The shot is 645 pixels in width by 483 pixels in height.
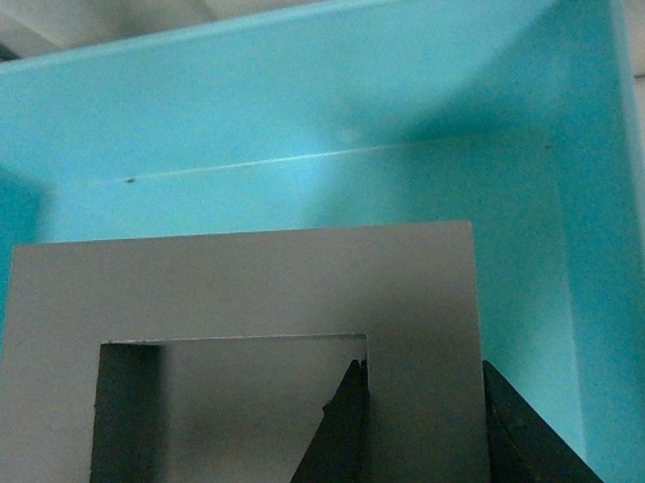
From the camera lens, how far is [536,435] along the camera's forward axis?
74 millimetres

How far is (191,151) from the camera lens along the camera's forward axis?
0.287 m

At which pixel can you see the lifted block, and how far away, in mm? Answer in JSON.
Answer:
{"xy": [239, 281], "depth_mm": 95}

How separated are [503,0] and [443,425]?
0.145 m

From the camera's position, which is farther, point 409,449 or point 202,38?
point 202,38

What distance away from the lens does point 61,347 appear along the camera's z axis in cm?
9.6

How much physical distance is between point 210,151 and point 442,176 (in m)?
0.123

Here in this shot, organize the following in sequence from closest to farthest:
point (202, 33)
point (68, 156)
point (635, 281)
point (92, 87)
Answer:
point (635, 281) → point (202, 33) → point (92, 87) → point (68, 156)

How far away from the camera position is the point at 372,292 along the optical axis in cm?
9.1

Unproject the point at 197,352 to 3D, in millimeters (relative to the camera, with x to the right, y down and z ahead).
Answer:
(-25, 23, 107)

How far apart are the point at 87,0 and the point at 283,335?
17.1cm

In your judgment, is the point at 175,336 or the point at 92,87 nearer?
the point at 175,336

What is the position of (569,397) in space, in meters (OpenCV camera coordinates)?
(0.107, 0.068, 0.218)

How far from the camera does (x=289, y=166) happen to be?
0.288 m

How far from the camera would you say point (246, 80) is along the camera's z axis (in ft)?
0.724

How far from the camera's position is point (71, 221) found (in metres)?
0.327

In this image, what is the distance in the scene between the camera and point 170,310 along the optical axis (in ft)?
0.313

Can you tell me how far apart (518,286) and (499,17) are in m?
0.117
